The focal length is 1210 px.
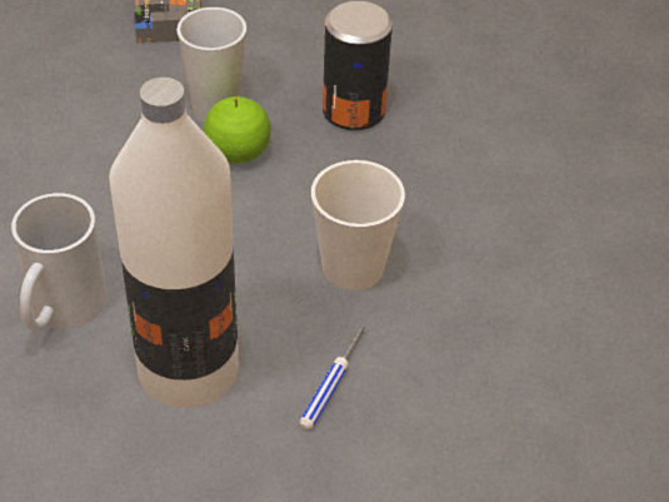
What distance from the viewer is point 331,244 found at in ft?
3.508

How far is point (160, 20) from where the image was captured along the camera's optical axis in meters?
1.330

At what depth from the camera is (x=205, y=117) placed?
49.38 inches

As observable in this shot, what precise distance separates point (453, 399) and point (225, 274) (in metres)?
0.239

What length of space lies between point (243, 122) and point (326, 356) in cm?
26.0

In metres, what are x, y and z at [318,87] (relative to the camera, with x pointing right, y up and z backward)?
(-0.018, 0.177, -1.308)

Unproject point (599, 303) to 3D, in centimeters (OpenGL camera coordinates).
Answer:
(24.0, -4.8, -111.5)

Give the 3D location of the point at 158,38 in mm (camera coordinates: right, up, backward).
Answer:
(-197, 238, -1347)

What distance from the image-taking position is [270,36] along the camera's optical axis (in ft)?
4.475

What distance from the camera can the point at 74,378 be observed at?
3.405ft

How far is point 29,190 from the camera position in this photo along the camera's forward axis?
1189mm

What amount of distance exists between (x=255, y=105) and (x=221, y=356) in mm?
308

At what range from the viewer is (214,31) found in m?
1.238

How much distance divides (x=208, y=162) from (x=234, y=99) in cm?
35.3

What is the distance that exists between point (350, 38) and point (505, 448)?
1.386 feet

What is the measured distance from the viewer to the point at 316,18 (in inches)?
54.70

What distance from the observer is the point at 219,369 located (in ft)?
3.287
